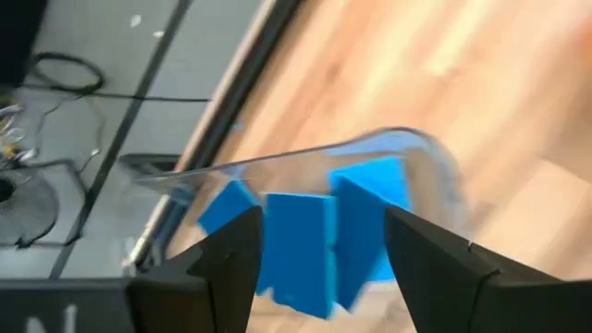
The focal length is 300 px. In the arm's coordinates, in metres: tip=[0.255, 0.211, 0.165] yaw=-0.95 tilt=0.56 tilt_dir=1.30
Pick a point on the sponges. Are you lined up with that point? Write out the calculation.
Sponges: pixel (370, 200)
Where the gripper would land: (376, 205)
Gap right in the picture ≈ -0.005 m
Gap up in the picture ≈ 0.003 m
Picture right, in the arm's axes = (cos(yaw), sin(yaw)) = (cos(-0.95), sin(-0.95)) = (0.582, -0.813)
Picture up, in the arm's axes = (-sin(yaw), cos(yaw)) = (0.813, 0.582)
Move = gap right * picture right + gap up * picture up = -0.005 * (0.582, -0.813) + 0.003 * (0.813, 0.582) = (0.000, 0.006) m
Target = tip + move = (0.255, 0.211) + (0.000, 0.006) = (0.255, 0.217) m
Length of the move = sqrt(0.000^2 + 0.006^2) = 0.006 m
Lined up (within 0.02 m)? 0.006 < 0.02, so yes
